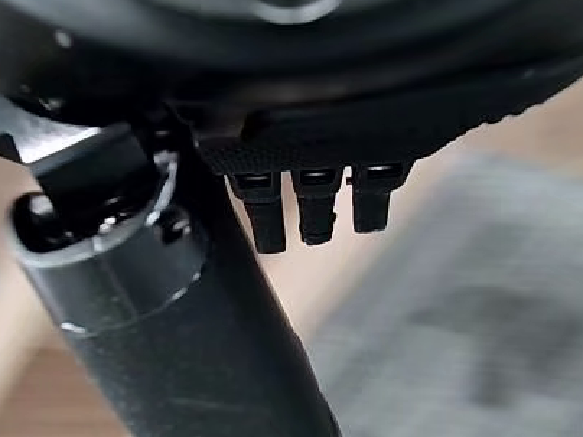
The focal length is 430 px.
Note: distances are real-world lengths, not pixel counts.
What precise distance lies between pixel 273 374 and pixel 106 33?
0.050m

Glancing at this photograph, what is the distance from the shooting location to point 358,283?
26.96 inches

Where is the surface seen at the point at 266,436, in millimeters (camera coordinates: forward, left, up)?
(69, 4, -36)

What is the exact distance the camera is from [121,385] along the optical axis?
57 millimetres

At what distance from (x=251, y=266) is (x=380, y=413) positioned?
1.993ft

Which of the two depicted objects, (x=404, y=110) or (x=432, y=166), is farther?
(x=432, y=166)

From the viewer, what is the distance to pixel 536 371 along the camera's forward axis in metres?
0.522

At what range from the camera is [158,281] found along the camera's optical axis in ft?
0.176

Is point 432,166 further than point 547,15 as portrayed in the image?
Yes

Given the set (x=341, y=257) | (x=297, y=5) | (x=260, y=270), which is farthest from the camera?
(x=341, y=257)

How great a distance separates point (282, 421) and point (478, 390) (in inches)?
22.19

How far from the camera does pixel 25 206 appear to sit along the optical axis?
5.9 centimetres

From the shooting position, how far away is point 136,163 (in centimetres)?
5.7

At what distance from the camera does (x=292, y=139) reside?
0.064 metres

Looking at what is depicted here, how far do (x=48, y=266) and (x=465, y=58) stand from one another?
53 millimetres

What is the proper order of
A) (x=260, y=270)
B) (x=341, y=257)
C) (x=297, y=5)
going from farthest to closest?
(x=341, y=257), (x=260, y=270), (x=297, y=5)

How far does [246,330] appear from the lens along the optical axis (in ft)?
0.206

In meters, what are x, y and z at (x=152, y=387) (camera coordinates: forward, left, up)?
(0.058, 0.019, -0.024)

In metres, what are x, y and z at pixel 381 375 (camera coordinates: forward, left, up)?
(0.614, -0.130, -0.227)

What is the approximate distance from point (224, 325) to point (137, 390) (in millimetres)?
15

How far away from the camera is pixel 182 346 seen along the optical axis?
58mm

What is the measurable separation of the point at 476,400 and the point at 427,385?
62mm
